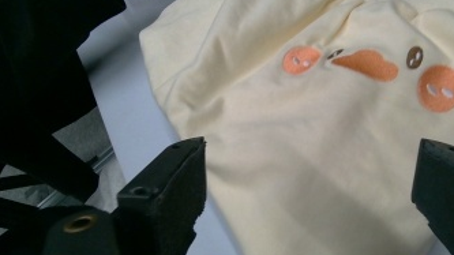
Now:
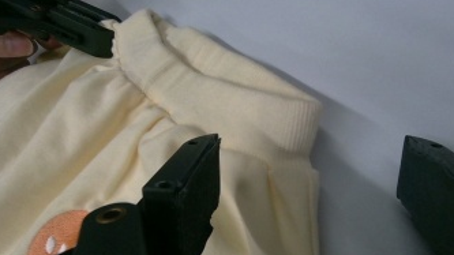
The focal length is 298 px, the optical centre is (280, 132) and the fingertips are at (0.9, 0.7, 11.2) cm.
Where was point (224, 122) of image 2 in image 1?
out of view
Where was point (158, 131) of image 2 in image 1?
[367, 5]
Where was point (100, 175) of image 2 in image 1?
[322, 28]
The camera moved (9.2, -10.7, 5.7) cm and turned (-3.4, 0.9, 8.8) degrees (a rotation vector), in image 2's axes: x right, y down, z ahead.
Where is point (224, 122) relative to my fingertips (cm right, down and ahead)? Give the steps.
In image 1: out of view, so can't triangulate
Depth by eye ≈ 12.0 cm
Right of the camera = (x - centre x) × depth / focal length = (224 - 280) × 12.0 / 298 = -2.3 cm
Down from the camera = (y - centre y) × depth / focal length = (122 - 132) × 12.0 / 298 = -0.4 cm
Offset = (right, down, depth) - fingertips = (-2.3, -0.4, 12.0) - (0.9, 0.7, 11.2) = (-3.2, -1.1, 0.8) cm
Is that point where the fingertips would close? maybe
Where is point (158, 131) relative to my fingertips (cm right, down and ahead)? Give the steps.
In image 1: (367, 5)
Lens distortion: small
Without the rotation = (367, 5) rotated by (3.4, -0.9, -8.8) degrees = (342, -28)
Disparity in x = 342 - 158 = 184 px
Pixels from centre = 342 - 280 = 62 px
Depth = (focal length × move right - pixels from centre × move ahead) / disparity = (298 × 9.2 - 62 × 5.7) / 184 = (2741.6 - 353.4) / 184 = 2388.2 / 184 = 13.0 cm
Right of the camera = (x - centre x) × depth / focal length = (158 - 280) × 13.0 / 298 = -5.3 cm
Down from the camera = (y - centre y) × depth / focal length = (131 - 132) × 13.0 / 298 = 0.0 cm
Offset = (right, down, depth) - fingertips = (-5.3, 0.0, 13.0) - (0.9, 0.7, 11.2) = (-6.2, -0.7, 1.8) cm
Is that point where the fingertips would close? no
